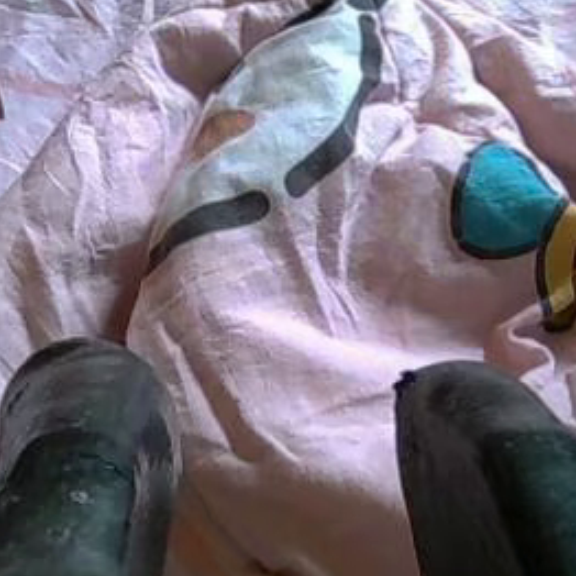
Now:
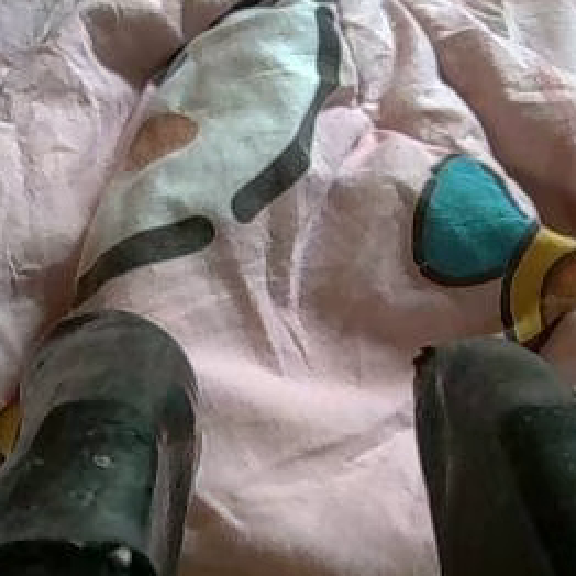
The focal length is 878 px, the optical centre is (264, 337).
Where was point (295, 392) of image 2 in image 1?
[345, 348]
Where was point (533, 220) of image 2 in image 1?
[562, 197]
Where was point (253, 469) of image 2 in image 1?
[306, 412]
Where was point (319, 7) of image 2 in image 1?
[362, 15]
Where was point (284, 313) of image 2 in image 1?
[334, 282]
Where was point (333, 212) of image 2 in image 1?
[376, 193]
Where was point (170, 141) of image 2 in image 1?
[230, 132]
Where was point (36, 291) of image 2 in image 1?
[111, 269]
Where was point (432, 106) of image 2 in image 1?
[467, 101]
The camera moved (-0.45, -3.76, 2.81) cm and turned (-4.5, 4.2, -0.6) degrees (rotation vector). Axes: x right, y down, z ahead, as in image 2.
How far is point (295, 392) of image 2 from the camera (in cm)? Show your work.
Match in image 1: (345, 348)
Lens distortion: small
With the camera's turn undone = (345, 348) rotated by (4.5, -4.2, 0.6) degrees = (281, 280)
Parallax in y = 280 - 392 = -112 px
Pixels from centre = 280 - 337 = -57 px
Depth = (focal length * move down - pixels from centre * move ahead) / parallax = (878 * (-3.76) - (-57) * 2.81) / (-112) = (-3301.28 - (-160.17)) / (-112) = -3141.11 / (-112) = 28.0 cm
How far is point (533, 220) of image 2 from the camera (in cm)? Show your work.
Match in image 1: (562, 197)
Lens distortion: small
With the camera's turn undone = (562, 197) rotated by (4.5, -4.2, 0.6) degrees = (498, 132)
Parallax in y = 132 - 220 = -88 px
Pixels from centre = 132 - 337 = -205 px
Depth = (focal length * move down - pixels from centre * move ahead) / parallax = (878 * (-3.76) - (-205) * 2.81) / (-88) = (-3301.28 - (-576.05)) / (-88) = -2725.23 / (-88) = 31.0 cm
